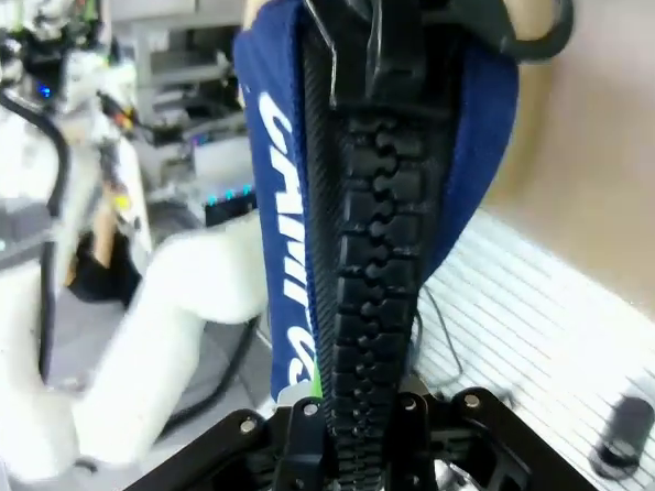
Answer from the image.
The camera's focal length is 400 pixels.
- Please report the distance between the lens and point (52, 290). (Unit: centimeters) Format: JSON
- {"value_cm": 48.6}
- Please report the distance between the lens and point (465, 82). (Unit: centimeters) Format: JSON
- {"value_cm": 7.7}
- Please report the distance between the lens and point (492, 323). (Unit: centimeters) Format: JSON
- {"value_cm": 60.9}
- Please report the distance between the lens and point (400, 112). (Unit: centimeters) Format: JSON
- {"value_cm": 6.9}
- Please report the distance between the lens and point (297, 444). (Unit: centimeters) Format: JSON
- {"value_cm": 9.5}
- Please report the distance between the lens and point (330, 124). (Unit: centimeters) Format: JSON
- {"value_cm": 7.2}
